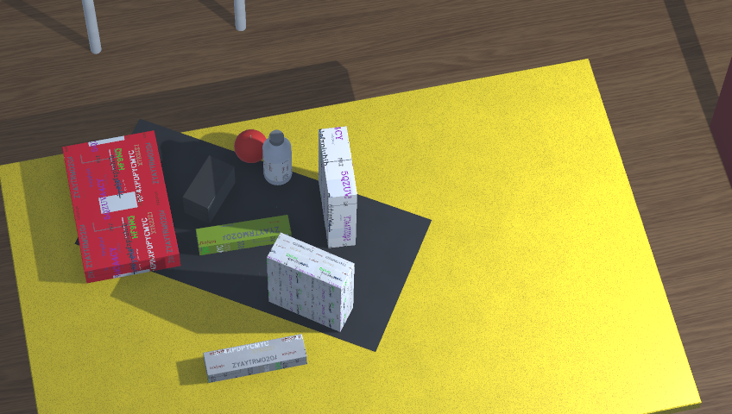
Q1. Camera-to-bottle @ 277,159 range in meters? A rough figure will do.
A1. 4.1 meters

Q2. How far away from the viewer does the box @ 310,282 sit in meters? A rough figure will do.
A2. 3.9 meters

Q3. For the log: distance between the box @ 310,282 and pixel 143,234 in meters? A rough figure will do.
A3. 0.4 meters

